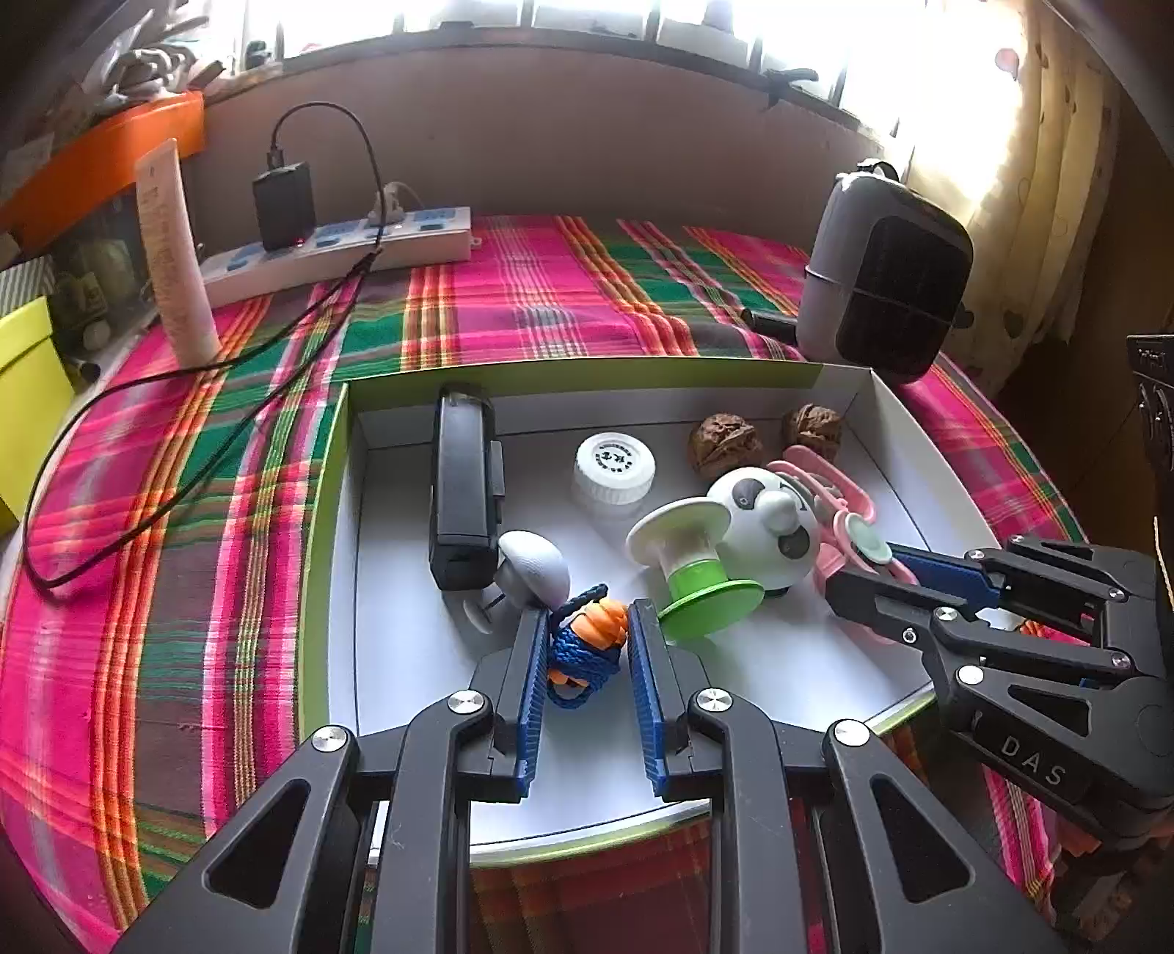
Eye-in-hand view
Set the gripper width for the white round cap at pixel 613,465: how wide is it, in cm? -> 2.6
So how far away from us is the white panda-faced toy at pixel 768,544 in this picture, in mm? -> 137
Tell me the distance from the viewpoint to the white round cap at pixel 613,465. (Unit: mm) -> 147
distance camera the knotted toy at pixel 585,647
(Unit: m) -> 0.109
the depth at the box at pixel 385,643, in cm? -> 11.8
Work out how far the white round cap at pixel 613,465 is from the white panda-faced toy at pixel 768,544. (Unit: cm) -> 5.7
